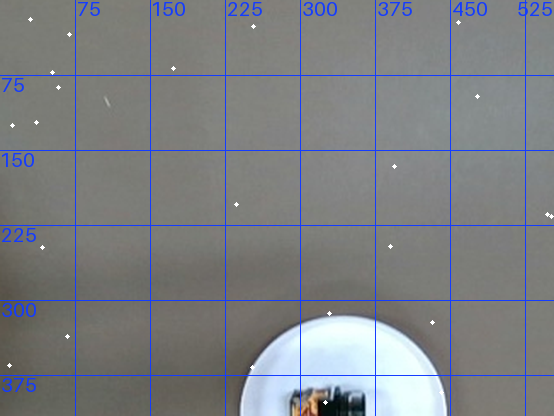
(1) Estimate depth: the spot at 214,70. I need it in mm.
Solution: About 586 millimetres from the camera.
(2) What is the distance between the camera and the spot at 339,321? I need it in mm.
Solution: Roughly 577 millimetres from the viewpoint.
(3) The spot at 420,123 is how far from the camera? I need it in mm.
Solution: Close to 570 millimetres.
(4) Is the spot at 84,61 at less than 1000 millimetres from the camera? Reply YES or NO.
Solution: YES.
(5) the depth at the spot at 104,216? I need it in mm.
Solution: I'd say 603 millimetres.
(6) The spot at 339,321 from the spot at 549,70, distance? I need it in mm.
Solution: Best guess: 282 millimetres.
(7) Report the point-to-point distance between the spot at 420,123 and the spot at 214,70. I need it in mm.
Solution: I get 183 millimetres.
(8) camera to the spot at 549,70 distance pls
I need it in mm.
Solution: About 556 millimetres.
